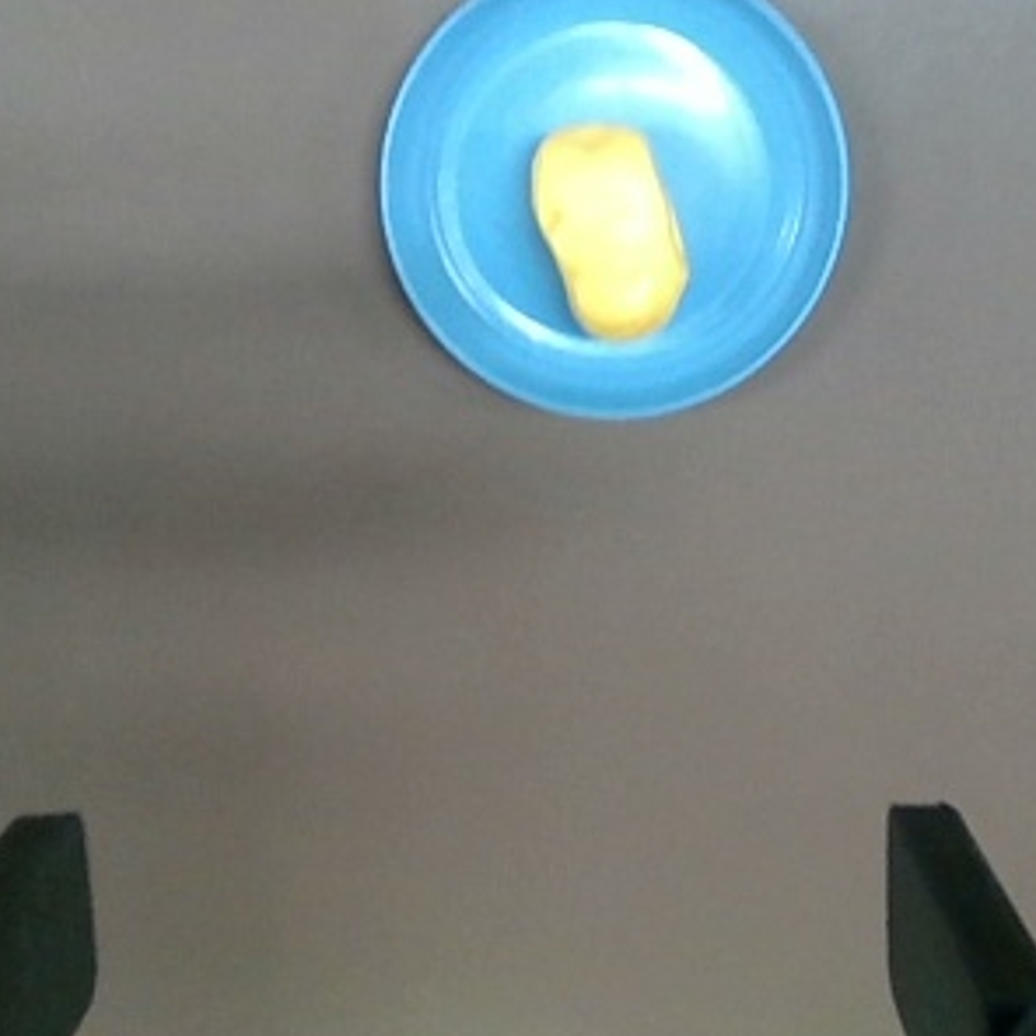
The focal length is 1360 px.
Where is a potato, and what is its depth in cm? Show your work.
Pixel: (614, 229)
Endpoints: (572, 128), (649, 335)
Size in pixels = sqrt((649 - 572)**2 + (335 - 128)**2) = 221 px
Actual size ~ 9.1 cm
Depth = focal length * actual size / size in pixels = 1360 * 9.1 / 221 = 56.0 cm
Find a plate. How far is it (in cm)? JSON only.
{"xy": [761, 173], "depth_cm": 58.4}
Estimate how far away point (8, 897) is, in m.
0.13
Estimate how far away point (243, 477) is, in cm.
62.0
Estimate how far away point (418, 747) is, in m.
0.64
